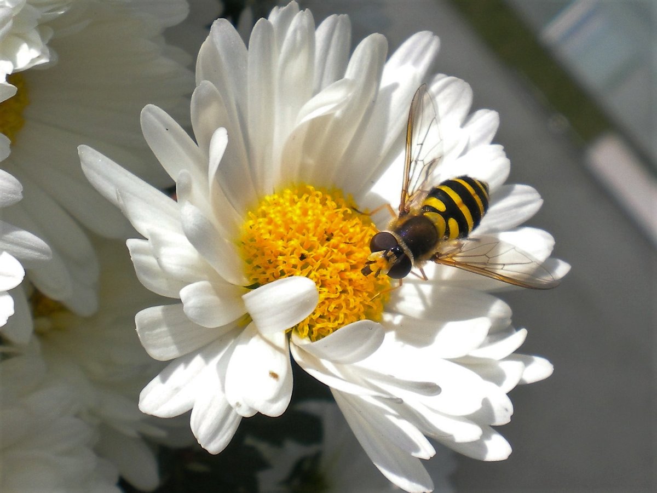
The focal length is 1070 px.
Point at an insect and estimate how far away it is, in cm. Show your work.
Pixel: (444, 217)
Edge pixels: (408, 112), (521, 286)
Apparent size = sqrt((521 - 408)^2 + (286 - 112)^2) = 207 px
Actual size ≈ 1.5 cm
Depth = focal length * actual size / apparent size = 1070 * 1.5 / 207 = 7.8 cm
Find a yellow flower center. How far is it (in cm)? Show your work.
Pixel: (316, 255)
Edge pixels: (263, 198), (376, 319)
Apparent size = sqrt((376 - 263)^2 + (319 - 198)^2) = 166 px
Actual size ≈ 1.2 cm
Depth = focal length * actual size / apparent size = 1070 * 1.2 / 166 = 7.7 cm
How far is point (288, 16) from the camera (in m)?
0.071
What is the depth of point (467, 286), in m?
0.079
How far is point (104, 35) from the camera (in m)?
0.073
